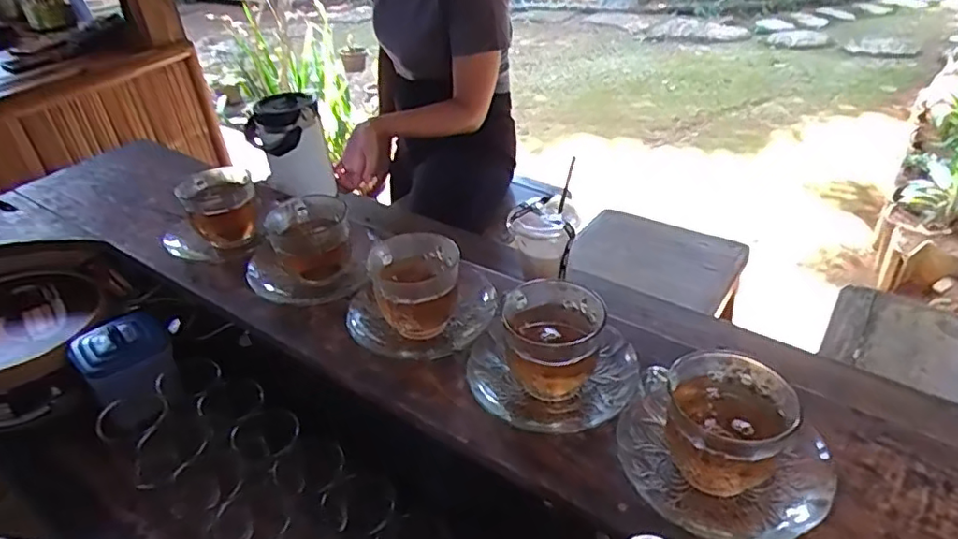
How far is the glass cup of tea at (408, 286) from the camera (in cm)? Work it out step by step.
Edge pixels: (415, 232), (415, 340)
Actual span ≈ 9.9 cm
Span in pixels = 340 - 232 = 108 px
Focal length ≈ 610 px
Depth = focal length × actual span / span in pixels = 610 × 9.9 / 108 = 55.9 cm
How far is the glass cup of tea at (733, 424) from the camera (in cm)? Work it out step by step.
Edge pixels: (648, 409), (801, 409)
Actual span ≈ 10.4 cm
Span in pixels = 801 - 648 = 153 px
Depth = focal length × actual span / span in pixels = 610 × 10.4 / 153 = 41.5 cm
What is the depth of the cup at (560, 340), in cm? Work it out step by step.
Edge pixels: (552, 278), (552, 402)
Actual span ≈ 9.9 cm
Span in pixels = 402 - 278 = 124 px
Depth = focal length × actual span / span in pixels = 610 × 9.9 / 124 = 48.7 cm
